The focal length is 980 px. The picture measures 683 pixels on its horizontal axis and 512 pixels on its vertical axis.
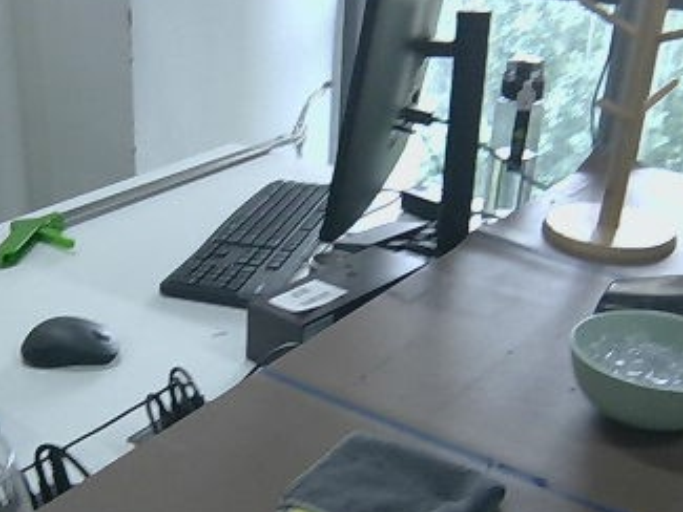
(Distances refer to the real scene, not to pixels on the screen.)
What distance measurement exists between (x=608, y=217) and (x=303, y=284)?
1.120ft

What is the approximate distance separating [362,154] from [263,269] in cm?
20.2

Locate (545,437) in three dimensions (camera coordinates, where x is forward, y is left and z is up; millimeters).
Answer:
(738, -152, -136)

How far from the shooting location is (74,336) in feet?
3.289

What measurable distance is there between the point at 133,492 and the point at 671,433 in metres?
0.405

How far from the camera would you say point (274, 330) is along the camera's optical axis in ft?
3.296

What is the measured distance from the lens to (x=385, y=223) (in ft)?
4.033

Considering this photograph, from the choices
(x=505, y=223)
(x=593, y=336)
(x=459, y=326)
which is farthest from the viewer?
(x=505, y=223)

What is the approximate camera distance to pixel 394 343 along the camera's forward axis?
86.6 cm

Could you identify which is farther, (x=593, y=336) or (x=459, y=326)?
(x=459, y=326)

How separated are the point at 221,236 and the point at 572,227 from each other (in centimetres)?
45.0

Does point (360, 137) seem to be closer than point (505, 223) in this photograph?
Yes

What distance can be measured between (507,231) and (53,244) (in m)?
0.589

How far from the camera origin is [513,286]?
3.219 feet

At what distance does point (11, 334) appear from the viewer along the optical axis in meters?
1.049

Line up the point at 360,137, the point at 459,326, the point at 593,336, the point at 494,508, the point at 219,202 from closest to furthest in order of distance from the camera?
the point at 494,508, the point at 593,336, the point at 459,326, the point at 360,137, the point at 219,202

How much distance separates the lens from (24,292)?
114.9 centimetres

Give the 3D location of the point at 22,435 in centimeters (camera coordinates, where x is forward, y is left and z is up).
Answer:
(86.9, 29.4, -16.5)

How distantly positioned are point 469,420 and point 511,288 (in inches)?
9.85

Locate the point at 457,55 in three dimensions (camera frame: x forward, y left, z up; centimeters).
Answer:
(120.5, -13.5, 23.6)

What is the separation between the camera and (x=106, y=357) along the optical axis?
1.003 metres

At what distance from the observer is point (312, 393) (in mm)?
782
